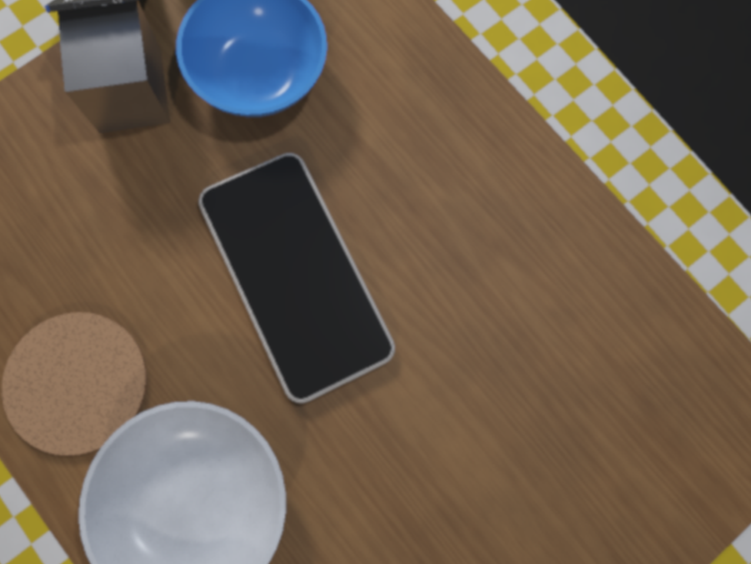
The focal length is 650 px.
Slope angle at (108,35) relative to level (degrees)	0°
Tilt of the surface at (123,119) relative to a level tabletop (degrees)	90°
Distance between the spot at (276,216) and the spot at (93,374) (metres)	0.149 meters
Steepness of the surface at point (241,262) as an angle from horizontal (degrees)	0°
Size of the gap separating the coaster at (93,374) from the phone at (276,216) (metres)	0.070 meters
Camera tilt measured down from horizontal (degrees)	78°
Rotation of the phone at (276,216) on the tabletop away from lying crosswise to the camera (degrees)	64°
